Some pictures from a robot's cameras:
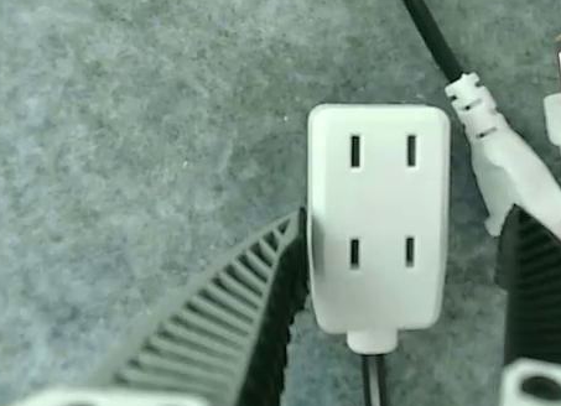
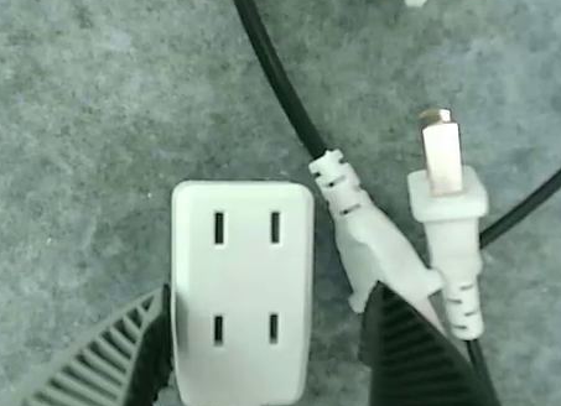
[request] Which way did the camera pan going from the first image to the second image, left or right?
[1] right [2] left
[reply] 1
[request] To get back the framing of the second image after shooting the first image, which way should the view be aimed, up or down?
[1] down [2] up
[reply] 2
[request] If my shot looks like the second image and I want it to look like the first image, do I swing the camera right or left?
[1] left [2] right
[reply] 1
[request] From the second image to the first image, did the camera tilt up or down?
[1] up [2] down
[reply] 2
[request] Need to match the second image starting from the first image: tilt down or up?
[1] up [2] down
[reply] 1
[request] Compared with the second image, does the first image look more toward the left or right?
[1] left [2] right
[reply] 1
